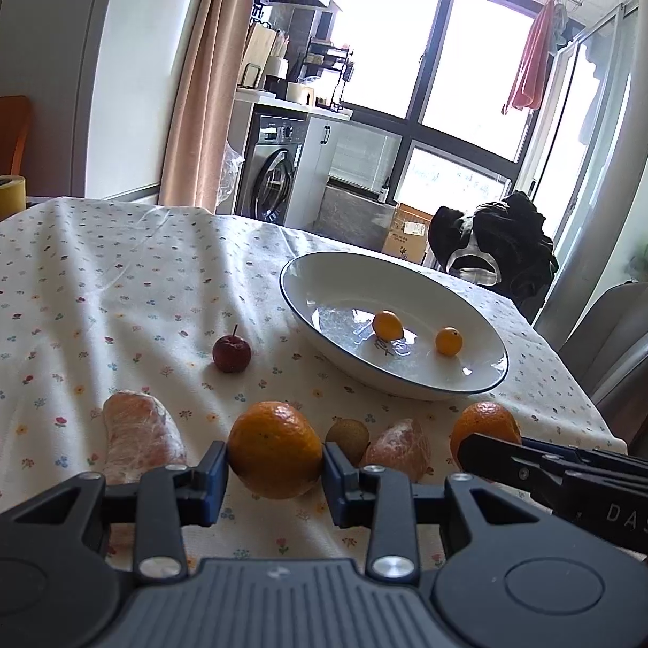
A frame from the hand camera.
Which horizontal direction does the yellowish-brown round fruit seen at 386,324 take toward the small orange seen at 274,447 in this image, right or left? left
Do you think the small orange seen at 274,447 is too wide for the gripper fingers if they open to 7 cm? Write 1 for yes and 0 for no. 0
To reach the yellowish-brown round fruit seen at 386,324 in this image, which way should the small orange seen at 274,447 go vertically? up
In the image, to move the white bowl seen at 333,290 to the small orange seen at 274,447, is the direction down or up? down
Thinking about the small orange seen at 274,447, would the yellowish-brown round fruit seen at 386,324 need to go farther away from the camera or closer to the camera to end up in the same spot? closer
